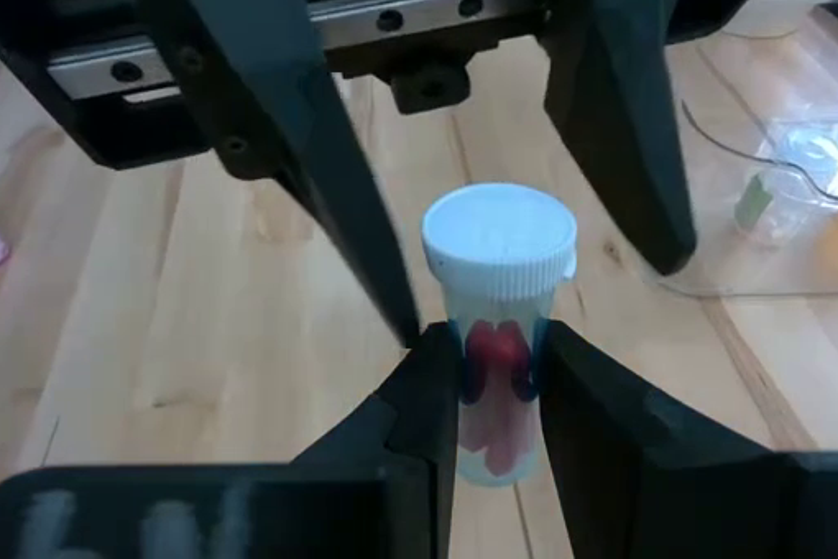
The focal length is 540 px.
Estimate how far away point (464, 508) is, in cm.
22.7
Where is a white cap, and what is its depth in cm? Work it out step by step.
Position in the image: (497, 224)
Opposite edges: (423, 242), (574, 242)
Apparent span = 574 - 423 = 151 px
True span ≈ 2.4 cm
Depth = focal length · true span / apparent span = 540 · 2.4 / 151 = 8.6 cm
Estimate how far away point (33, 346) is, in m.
0.279
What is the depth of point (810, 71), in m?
0.414
